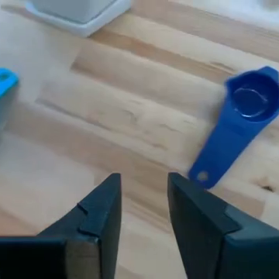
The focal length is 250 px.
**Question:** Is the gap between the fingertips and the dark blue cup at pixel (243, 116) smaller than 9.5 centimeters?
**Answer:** No.

